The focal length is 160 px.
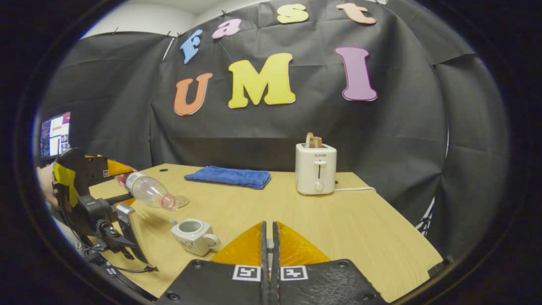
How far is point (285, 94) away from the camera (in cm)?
76.5

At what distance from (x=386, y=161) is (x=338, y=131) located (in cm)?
28.9

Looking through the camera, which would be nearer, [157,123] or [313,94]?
[313,94]

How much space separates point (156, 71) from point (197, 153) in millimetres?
1095

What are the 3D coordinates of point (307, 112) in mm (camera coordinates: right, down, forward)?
(170, -218, 737)

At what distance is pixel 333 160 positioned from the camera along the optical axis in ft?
1.624

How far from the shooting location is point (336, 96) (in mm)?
675

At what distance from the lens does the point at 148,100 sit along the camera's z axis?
110.2 centimetres

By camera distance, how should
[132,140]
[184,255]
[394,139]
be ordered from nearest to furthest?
[184,255] → [394,139] → [132,140]

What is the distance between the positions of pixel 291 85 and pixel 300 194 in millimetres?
578

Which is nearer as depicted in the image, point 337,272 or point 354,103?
point 337,272

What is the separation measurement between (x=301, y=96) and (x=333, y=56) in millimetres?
303

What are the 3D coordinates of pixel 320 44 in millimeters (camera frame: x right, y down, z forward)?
(255, -641, 651)

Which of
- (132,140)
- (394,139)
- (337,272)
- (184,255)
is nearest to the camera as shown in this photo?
(337,272)

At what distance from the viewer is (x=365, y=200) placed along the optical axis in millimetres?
441

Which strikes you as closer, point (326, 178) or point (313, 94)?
point (326, 178)

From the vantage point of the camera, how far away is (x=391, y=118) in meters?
0.595

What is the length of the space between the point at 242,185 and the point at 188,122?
2.354 ft

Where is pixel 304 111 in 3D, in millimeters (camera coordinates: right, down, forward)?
(159, -224, 739)

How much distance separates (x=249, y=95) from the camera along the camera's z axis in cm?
83.9

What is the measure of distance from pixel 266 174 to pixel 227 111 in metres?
0.477

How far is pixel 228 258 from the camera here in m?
0.076

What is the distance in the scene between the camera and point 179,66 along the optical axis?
104.0 centimetres
